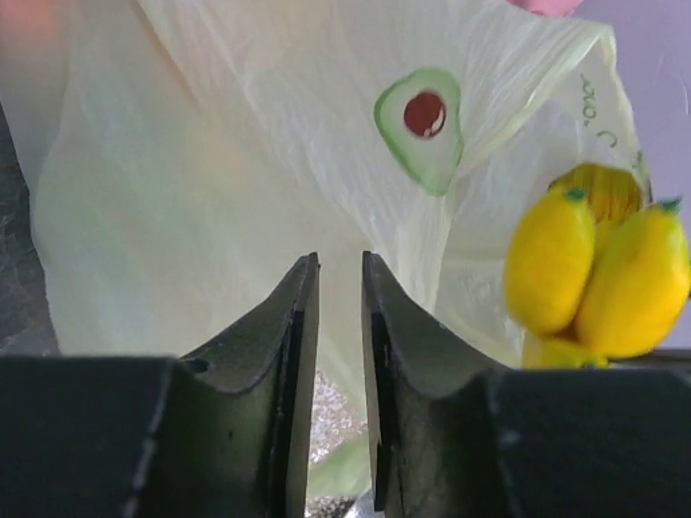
[INFO] width across the small yellow fruit at (549, 255): 1.2 inches
[INFO] max dimension of the small yellow fruit at (549, 255): 2.4 inches
